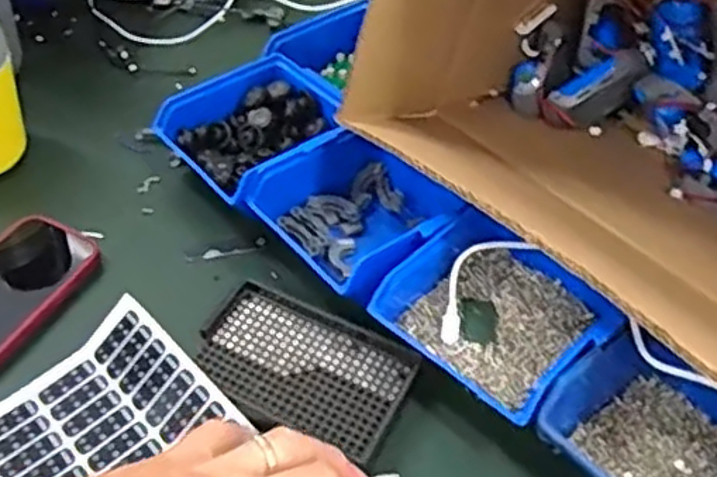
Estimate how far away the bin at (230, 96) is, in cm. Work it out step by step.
Edge pixels: (189, 167), (301, 69)
Actual size ≈ 12.2 cm
Apparent size = sqrt((301 - 189)^2 + (167 - 69)^2) = 149 px
Focal length ≈ 840 px
Depth = focal length * actual size / apparent size = 840 * 12.2 / 149 = 68.8 cm
